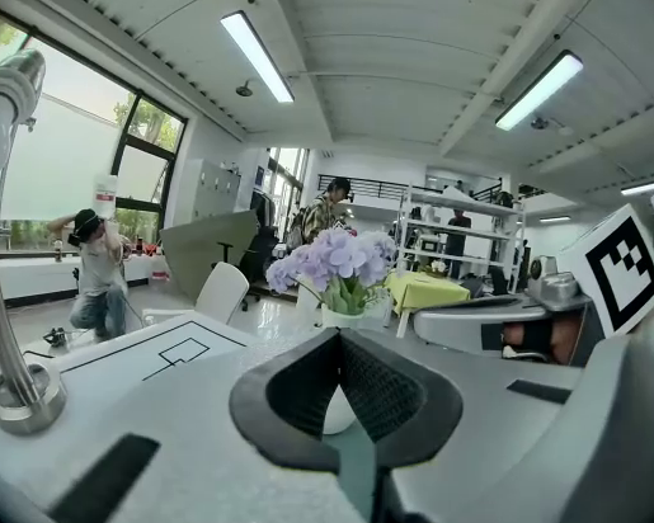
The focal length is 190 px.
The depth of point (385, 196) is 5.36 m.
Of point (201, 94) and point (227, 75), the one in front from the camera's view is point (227, 75).
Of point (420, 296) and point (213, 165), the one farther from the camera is point (213, 165).
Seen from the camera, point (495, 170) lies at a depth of 2.43 m.
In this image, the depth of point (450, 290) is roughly 1.47 m.
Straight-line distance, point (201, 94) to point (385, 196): 5.06 m.
